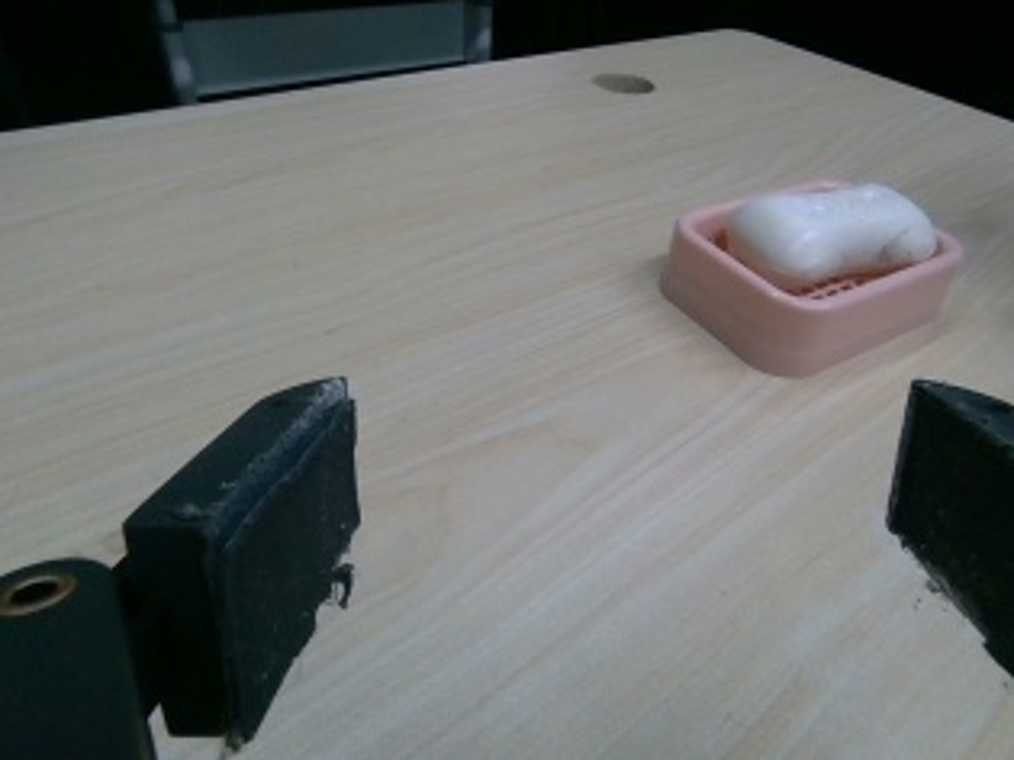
> After exchanging the two side halves of this picture, would the left half contain the white soap bar? Format: JSON
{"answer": "yes"}
> Which way should the pink soap dish at column 793, row 333 slide to reach the farther side edge of the photo, right or left? Format: JSON
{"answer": "left"}
> Hooking the white soap bar and towing it rightward across the picture would take it which way, away from the centre or toward the centre? Format: JSON
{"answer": "away from the centre"}
